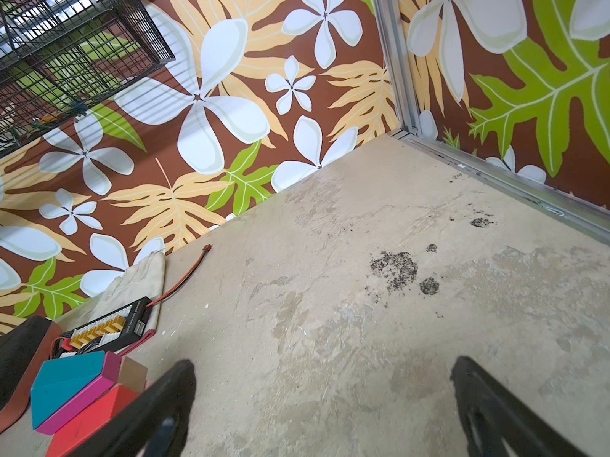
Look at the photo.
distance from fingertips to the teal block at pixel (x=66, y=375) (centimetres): 25.4
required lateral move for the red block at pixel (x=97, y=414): left
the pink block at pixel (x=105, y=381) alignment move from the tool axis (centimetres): 18.7 to the left, then 12.5 down
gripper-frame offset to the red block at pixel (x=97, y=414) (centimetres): 18.4 to the left, then 13.8 down, then 6.5 forward
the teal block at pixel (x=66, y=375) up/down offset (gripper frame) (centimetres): 11.3 down
